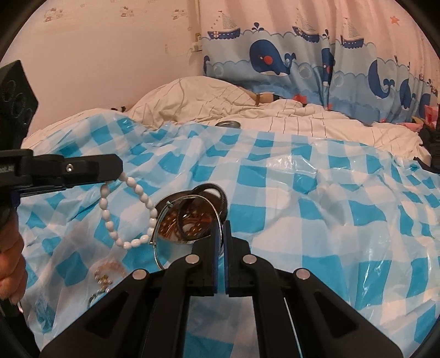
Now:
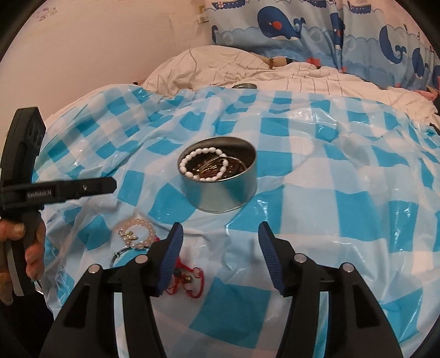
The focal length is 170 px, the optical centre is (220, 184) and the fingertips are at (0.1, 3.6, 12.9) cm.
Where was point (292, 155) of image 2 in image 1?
[266, 210]
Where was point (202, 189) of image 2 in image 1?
[170, 247]
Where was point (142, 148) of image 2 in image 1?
[120, 188]
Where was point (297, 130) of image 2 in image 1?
[274, 179]
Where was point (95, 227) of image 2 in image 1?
[72, 263]
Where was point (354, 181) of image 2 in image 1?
[325, 244]
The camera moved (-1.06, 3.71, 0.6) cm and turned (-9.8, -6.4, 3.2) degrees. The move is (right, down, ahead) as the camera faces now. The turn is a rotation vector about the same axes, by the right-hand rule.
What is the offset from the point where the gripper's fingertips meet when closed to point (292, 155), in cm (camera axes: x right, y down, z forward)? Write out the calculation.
In image 1: (266, 210)
Lens distortion: too large to triangulate
Depth by eye ≈ 24.4 cm
Right of the camera ≈ 11.1 cm
Down from the camera ≈ -4.5 cm
From the fingertips = (right, down, depth) - fingertips = (11.1, -4.5, 24.4) - (0.1, 3.6, 12.9) = (11.0, -8.1, 11.5) cm
Between the fingers? no
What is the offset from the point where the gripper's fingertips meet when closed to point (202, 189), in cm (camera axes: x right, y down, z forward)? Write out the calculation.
In image 1: (170, 247)
Lens distortion: too large to triangulate
Depth by eye ≈ 17.9 cm
Right of the camera = (x - centre x) · depth / focal length = (202 - 220) · 17.9 / 170 = -1.9 cm
Down from the camera = (y - centre y) · depth / focal length = (189 - 184) · 17.9 / 170 = 0.5 cm
From the fingertips = (right, down, depth) - fingertips = (-1.9, 0.5, 17.9) - (0.1, 3.6, 12.9) = (-2.0, -3.1, 5.0) cm
Between the fingers? no
